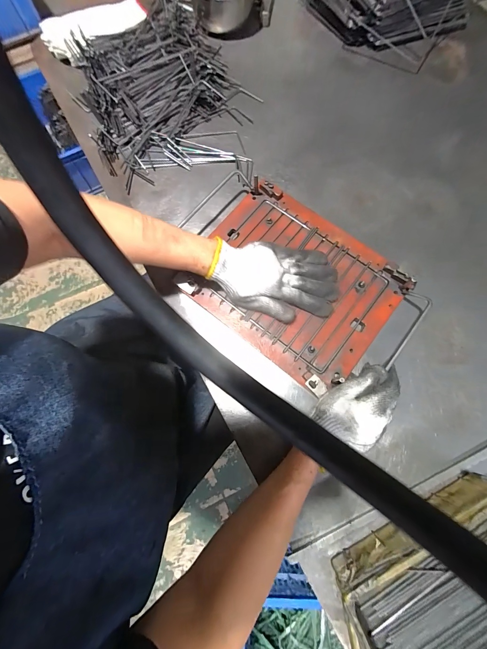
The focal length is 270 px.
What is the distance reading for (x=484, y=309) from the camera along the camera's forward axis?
430 millimetres

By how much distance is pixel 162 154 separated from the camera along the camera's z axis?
0.496 m

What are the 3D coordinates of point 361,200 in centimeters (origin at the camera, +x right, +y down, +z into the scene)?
(20.1, -21.2, 46.2)

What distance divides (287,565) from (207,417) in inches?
25.20

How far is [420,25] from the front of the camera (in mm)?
546

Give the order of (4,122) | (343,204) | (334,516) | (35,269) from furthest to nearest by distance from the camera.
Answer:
(4,122), (35,269), (343,204), (334,516)

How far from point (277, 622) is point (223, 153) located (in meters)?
1.259

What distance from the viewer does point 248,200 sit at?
18.37 inches

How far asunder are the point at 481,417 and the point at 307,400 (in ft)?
0.803

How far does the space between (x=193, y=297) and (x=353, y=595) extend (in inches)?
15.41

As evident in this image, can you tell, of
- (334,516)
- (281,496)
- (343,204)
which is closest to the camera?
(281,496)

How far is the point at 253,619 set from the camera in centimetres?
24.1

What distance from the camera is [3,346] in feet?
0.685

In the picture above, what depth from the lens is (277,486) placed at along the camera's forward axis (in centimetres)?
30.9

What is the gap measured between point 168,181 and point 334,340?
0.398 metres

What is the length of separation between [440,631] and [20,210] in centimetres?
62.9

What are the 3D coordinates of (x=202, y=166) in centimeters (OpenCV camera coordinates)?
(-7.4, -28.6, 49.1)

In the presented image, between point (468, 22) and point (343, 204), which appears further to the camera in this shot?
point (468, 22)

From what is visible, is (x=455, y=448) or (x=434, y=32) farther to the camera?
(x=434, y=32)

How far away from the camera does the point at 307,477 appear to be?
1.015 feet

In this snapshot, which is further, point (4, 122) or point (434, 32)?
point (4, 122)

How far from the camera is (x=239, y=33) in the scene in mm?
567

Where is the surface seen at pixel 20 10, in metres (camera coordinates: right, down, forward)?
(-1.123, -1.584, 1.364)
